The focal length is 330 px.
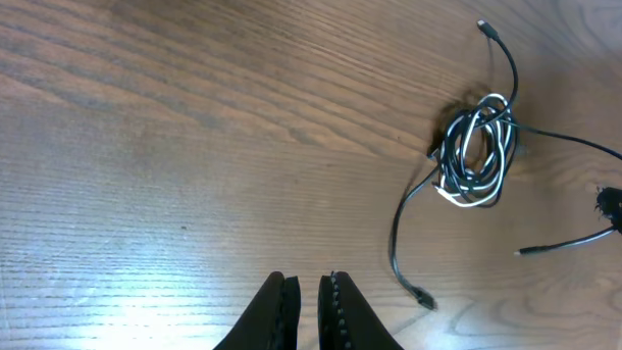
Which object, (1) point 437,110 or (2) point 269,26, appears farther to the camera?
(1) point 437,110

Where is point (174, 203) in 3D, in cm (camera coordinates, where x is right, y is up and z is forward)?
(-10.9, -2.3, 26.6)

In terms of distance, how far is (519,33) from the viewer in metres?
0.451

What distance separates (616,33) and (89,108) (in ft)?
2.627

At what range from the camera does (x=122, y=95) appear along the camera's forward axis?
0.791 feet

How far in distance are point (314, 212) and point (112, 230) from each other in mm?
173

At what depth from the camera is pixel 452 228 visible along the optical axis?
1.402 ft

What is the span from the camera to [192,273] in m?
0.279

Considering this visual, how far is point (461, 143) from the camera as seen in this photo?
15.50 inches

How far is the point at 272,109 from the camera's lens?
296mm

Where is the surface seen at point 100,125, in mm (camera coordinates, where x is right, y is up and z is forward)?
(-151, 36, 236)

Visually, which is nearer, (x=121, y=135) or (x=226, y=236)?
(x=121, y=135)

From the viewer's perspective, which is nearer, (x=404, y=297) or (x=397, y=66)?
(x=397, y=66)

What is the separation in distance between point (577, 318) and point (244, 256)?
2.242 feet

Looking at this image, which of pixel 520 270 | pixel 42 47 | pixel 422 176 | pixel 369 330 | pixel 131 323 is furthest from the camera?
pixel 520 270

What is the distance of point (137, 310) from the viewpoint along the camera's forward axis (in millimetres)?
261

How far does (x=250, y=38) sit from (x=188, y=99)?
7.5 centimetres

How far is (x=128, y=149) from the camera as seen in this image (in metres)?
0.247

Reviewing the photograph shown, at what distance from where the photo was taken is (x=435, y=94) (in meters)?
0.388

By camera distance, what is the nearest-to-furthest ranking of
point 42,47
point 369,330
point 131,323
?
point 369,330
point 42,47
point 131,323

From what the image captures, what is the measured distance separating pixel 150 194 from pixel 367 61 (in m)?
0.239

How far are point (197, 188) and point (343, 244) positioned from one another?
6.32 inches

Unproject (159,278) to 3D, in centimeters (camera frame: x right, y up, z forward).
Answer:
(-12.3, -8.3, 26.7)
